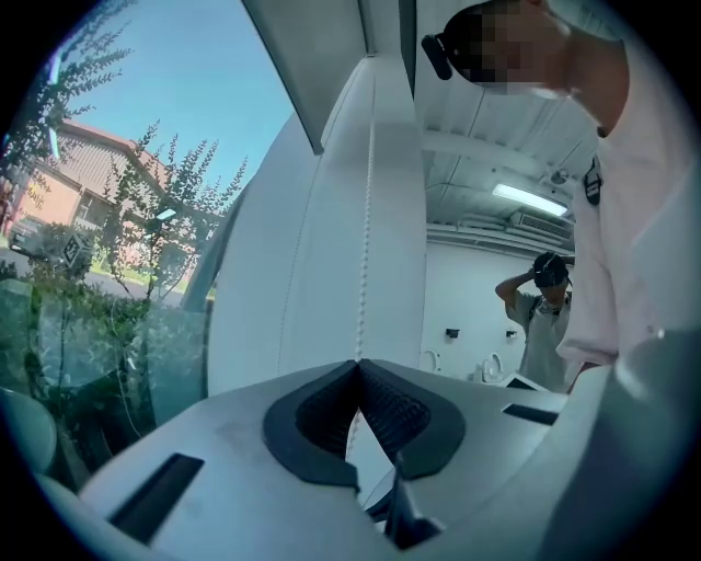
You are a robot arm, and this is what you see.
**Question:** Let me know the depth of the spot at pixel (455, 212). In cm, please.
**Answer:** 219.4 cm

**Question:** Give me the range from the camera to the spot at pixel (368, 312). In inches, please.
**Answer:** 8.6 in

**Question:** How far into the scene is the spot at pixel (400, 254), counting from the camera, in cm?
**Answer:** 22.6 cm

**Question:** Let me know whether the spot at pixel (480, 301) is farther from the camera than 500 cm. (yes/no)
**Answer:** no

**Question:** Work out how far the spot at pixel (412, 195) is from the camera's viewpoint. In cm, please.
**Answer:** 24.1 cm

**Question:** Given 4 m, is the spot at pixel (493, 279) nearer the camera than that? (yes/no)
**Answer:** yes

